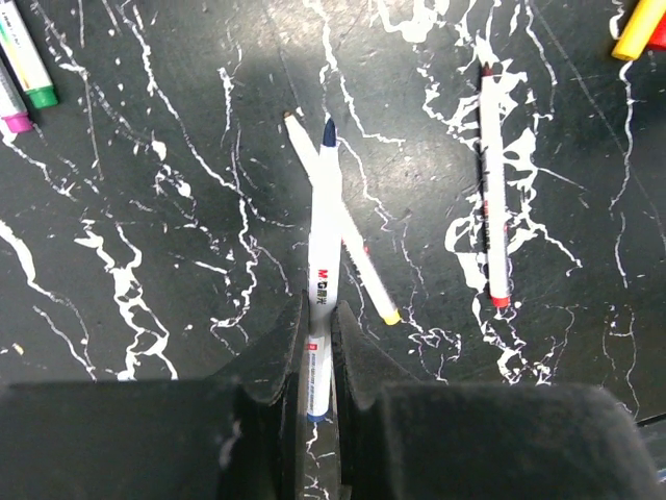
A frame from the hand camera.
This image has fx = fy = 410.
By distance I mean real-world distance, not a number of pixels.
### Determine the distance from the spot at column 411, row 280 to the spot at column 495, row 17. Tell me briefly.
Just about 137 mm.

### From this vantage point, how far off is the spot at column 495, row 17? Tell me briefly.
Roughly 185 mm.

### Need depth of the spot at column 324, row 254 from the camera. Tell me briefly.
Somewhere near 125 mm.

